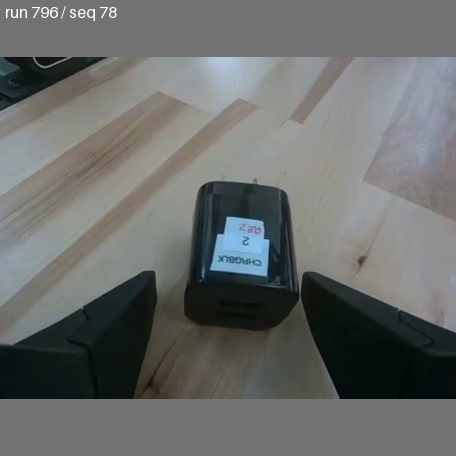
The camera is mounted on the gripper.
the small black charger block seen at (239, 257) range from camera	8.7 cm
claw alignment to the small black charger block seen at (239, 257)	right: 0.0 cm, then up: 1.8 cm
